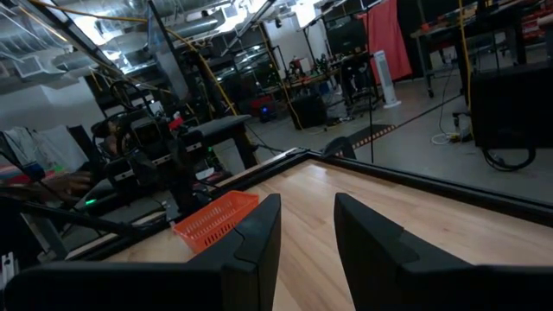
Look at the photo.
Before approaching the orange bin at pixel (219, 225), how far must I move horizontally and vertically to be lined up? -> 117 millimeters left and 234 millimeters down, roughly.
Compute the distance along the gripper's forward axis from the finger tips to the orange bin at pixel (219, 225). -> About 331 millimeters.
